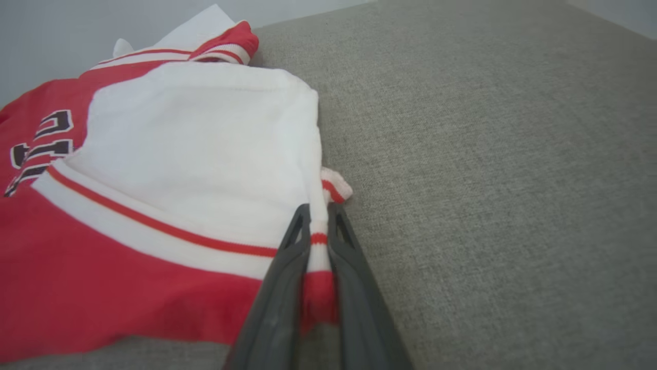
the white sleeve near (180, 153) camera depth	12 cm
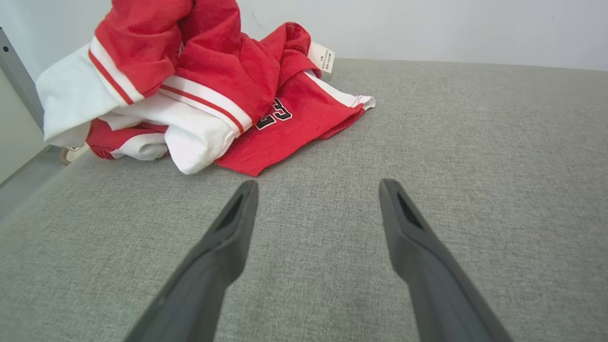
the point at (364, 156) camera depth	23 cm
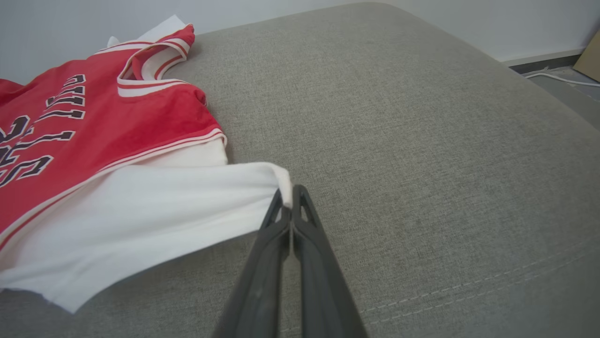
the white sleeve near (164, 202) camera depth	14 cm
